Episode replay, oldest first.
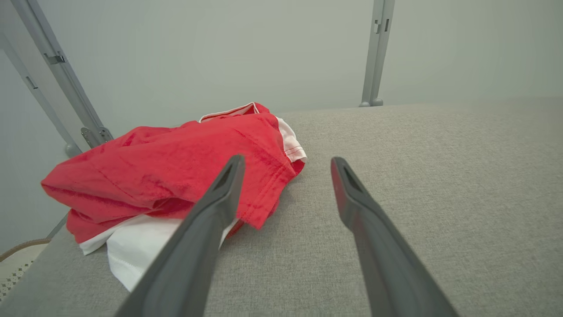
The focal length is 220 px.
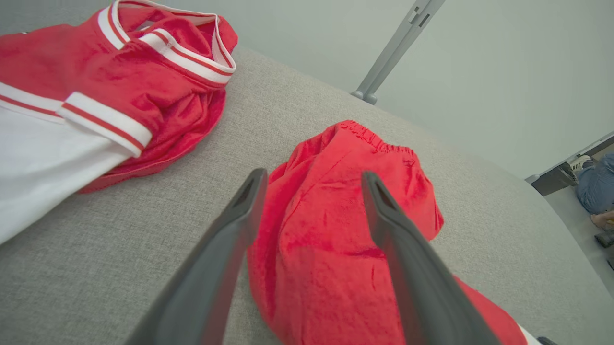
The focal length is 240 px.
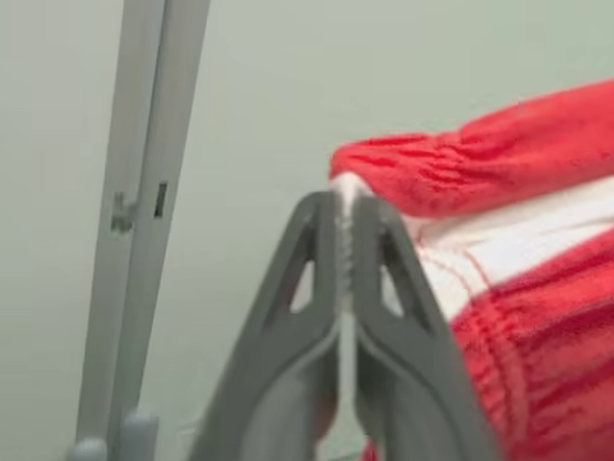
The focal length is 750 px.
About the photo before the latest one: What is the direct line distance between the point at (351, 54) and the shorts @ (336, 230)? Around 60.6 cm.
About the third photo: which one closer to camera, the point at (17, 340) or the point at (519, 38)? The point at (17, 340).
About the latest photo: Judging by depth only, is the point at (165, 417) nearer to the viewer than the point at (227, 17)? No.
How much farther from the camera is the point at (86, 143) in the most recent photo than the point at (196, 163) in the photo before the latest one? 36.7 cm.
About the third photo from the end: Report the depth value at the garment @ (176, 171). Around 18.5 cm.
